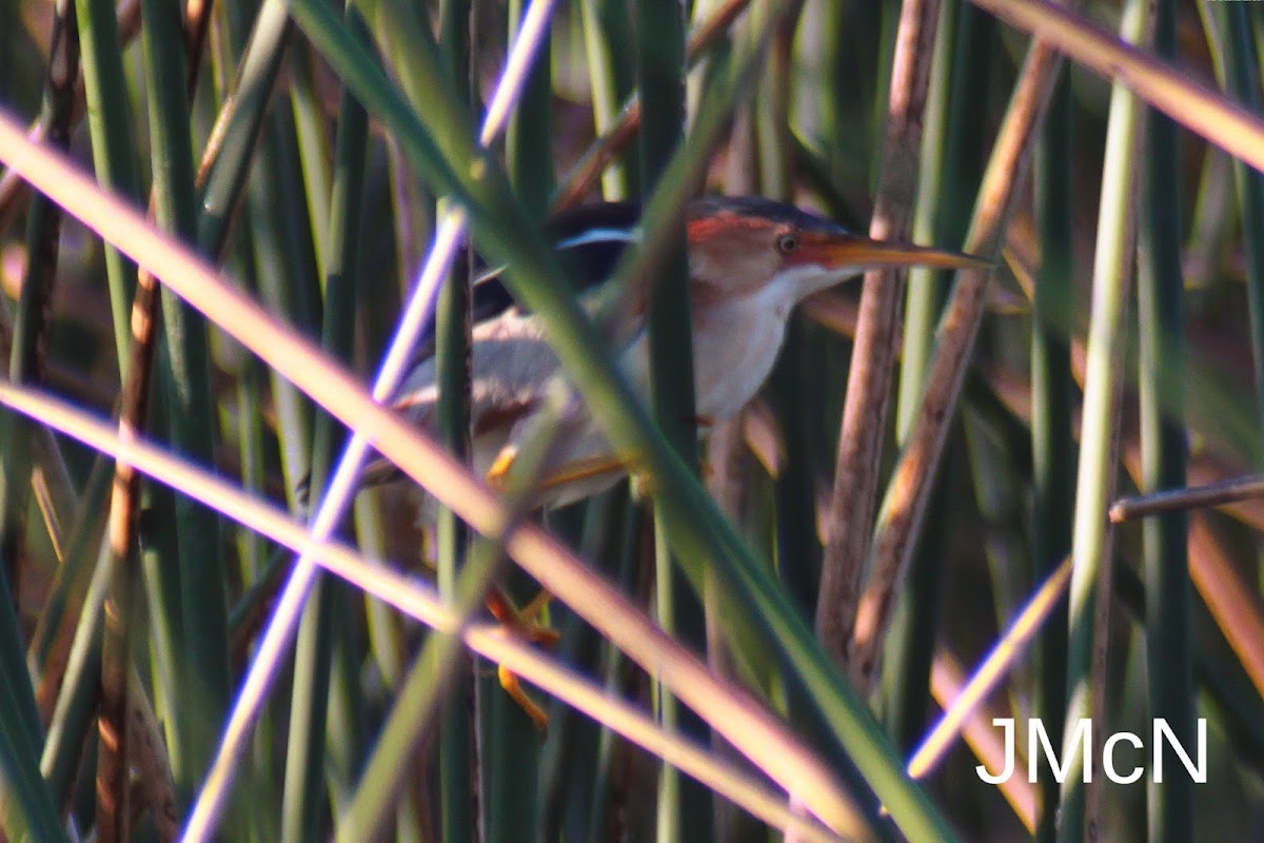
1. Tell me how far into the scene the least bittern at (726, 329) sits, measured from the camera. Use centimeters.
62.6 cm
